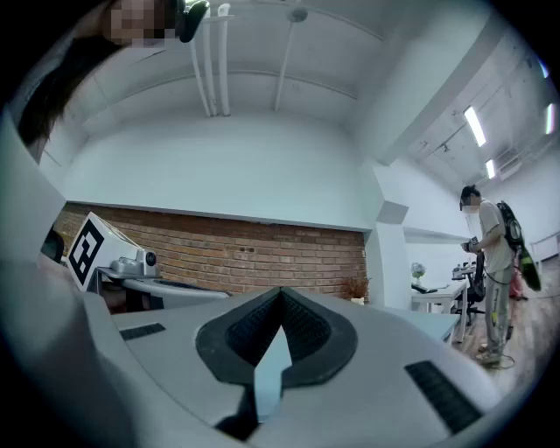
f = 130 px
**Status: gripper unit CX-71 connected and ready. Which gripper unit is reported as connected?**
CX-71

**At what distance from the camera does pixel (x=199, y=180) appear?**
97.2cm

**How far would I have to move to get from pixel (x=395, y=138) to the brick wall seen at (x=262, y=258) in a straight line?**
162.6cm

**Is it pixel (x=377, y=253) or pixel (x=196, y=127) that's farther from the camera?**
Pixel (x=196, y=127)

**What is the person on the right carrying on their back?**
A backpack

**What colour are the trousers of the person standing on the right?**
Light grey

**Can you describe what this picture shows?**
A wide fisheye view past a dark gripper shows a bright room with white upper walls, a brick lower wall, and a person standing on the right wearing a backpack.

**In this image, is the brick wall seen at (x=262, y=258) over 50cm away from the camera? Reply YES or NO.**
YES

